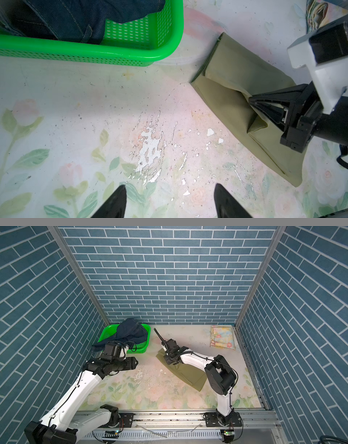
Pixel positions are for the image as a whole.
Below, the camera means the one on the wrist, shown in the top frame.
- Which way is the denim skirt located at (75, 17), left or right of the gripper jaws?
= left
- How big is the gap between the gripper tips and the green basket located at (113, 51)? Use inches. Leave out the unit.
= 7.1
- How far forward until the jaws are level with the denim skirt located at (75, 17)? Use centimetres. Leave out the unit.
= 17.1
